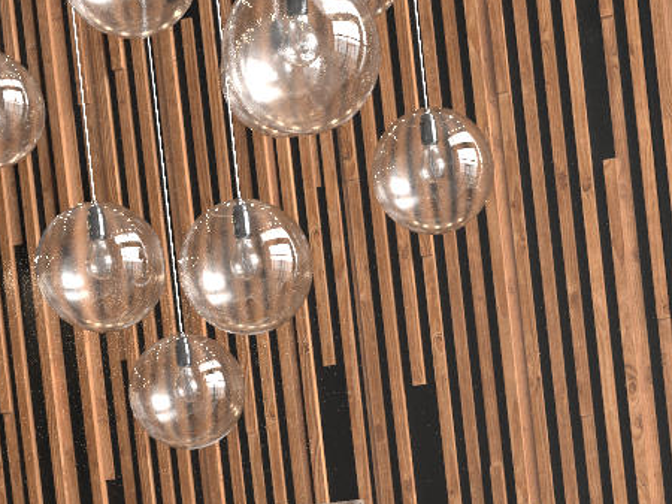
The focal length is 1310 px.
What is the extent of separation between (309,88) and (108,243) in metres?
0.61

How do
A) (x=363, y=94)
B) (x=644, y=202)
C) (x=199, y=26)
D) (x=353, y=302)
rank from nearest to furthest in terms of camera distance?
(x=363, y=94) < (x=644, y=202) < (x=353, y=302) < (x=199, y=26)

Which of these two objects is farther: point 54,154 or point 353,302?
point 54,154

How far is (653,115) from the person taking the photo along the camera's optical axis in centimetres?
459

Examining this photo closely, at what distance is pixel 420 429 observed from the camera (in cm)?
472

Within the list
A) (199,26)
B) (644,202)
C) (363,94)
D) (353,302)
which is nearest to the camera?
(363,94)

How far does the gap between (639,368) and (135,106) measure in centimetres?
220

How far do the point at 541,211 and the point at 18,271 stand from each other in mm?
2132

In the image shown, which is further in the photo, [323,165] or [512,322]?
[323,165]

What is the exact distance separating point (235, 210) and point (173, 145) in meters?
2.91

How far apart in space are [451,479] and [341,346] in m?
0.65

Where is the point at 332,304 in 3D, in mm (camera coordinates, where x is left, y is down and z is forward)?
(13, 195, 4906)

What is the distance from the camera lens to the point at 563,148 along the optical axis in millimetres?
4663

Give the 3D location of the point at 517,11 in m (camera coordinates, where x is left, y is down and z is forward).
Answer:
(-0.64, -0.82, 4.80)

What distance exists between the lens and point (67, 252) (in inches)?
94.1

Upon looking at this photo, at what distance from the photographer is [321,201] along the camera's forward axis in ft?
16.3

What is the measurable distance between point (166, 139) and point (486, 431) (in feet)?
5.52

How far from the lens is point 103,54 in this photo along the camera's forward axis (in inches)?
211

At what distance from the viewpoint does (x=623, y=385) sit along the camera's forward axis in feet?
14.7

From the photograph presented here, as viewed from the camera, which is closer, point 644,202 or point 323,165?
point 644,202

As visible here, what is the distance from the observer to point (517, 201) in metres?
4.70

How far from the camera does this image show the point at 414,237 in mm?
4831

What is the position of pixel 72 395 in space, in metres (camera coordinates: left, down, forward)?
(1.05, 0.57, 5.24)
